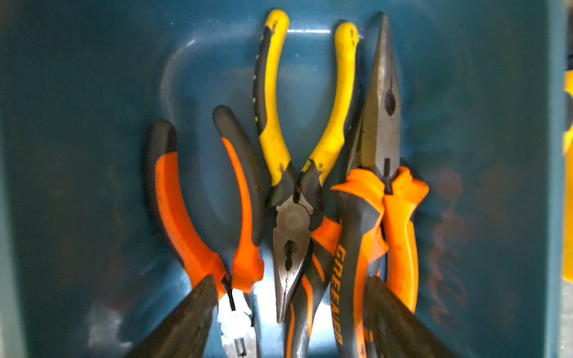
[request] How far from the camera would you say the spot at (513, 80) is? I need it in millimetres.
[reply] 70 mm
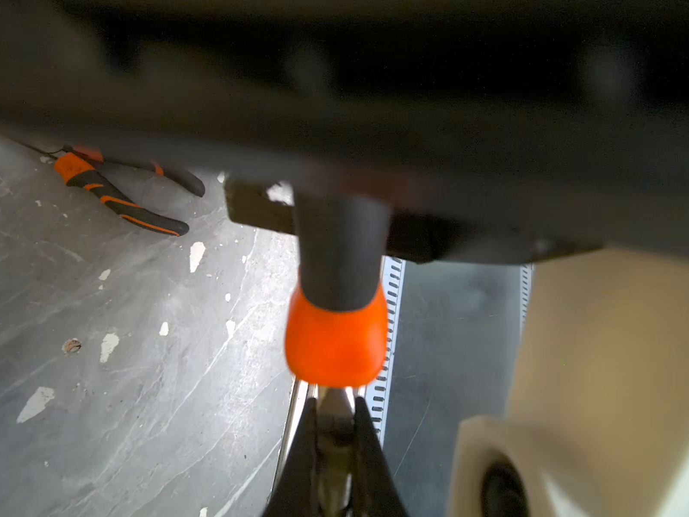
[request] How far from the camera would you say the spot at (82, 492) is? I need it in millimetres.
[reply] 195 mm
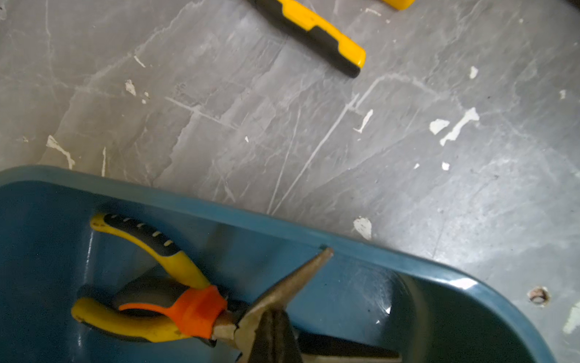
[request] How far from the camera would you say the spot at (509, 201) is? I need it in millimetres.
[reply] 143 mm
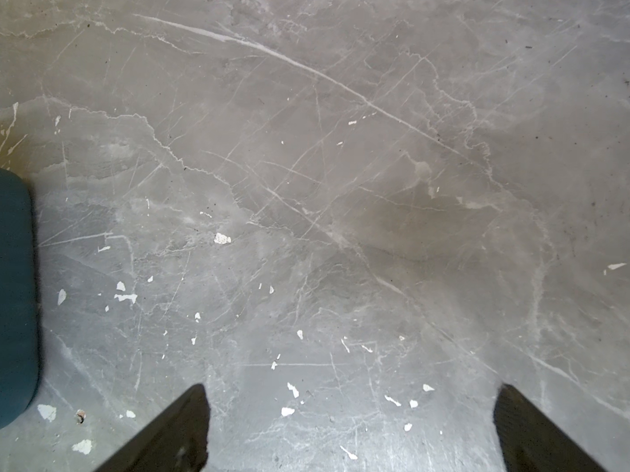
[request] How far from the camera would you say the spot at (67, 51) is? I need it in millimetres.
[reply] 344 mm
